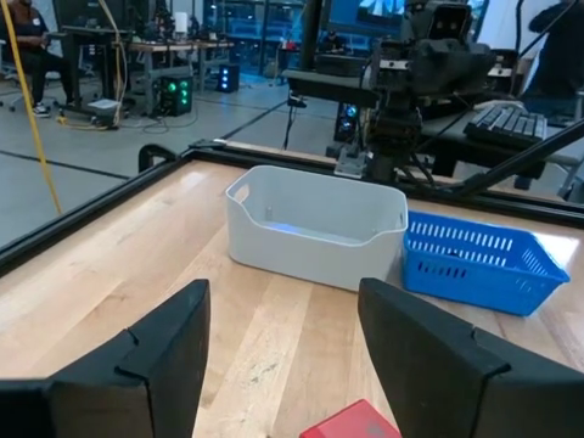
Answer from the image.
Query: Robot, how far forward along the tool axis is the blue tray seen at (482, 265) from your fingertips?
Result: 251 millimetres.
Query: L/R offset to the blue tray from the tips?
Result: 220 millimetres right.
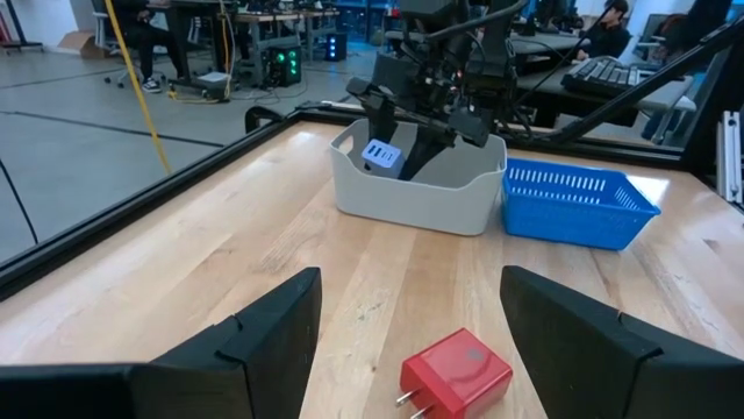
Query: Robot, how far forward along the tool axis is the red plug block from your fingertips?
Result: 84 millimetres.
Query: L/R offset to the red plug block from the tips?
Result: 39 millimetres right.
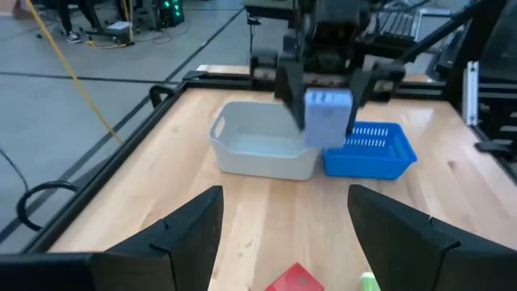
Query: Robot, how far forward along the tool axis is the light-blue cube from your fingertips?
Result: 163 millimetres.
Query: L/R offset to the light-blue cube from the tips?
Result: 57 millimetres right.
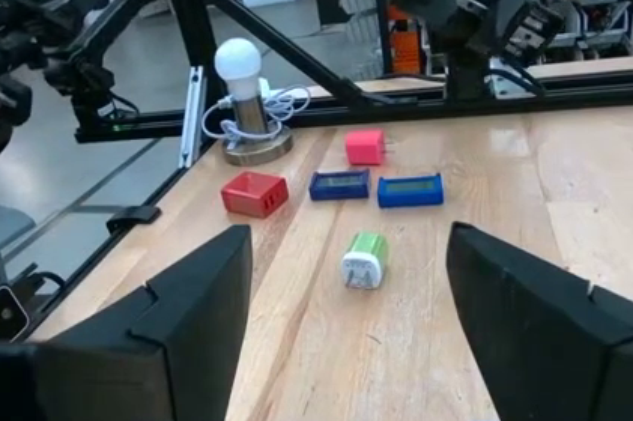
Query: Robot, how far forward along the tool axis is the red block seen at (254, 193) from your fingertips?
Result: 360 millimetres.
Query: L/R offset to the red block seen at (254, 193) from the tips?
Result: 59 millimetres left.
